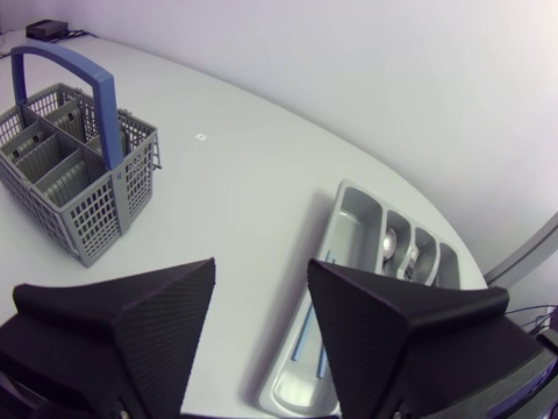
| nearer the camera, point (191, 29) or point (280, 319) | point (280, 319) |
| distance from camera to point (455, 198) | 66 centimeters |
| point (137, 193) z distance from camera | 29 centimeters |
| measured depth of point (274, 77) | 62 centimeters |
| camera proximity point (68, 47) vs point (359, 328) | point (359, 328) |
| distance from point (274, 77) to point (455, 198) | 62 centimeters |
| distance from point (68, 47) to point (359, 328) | 107 centimeters |
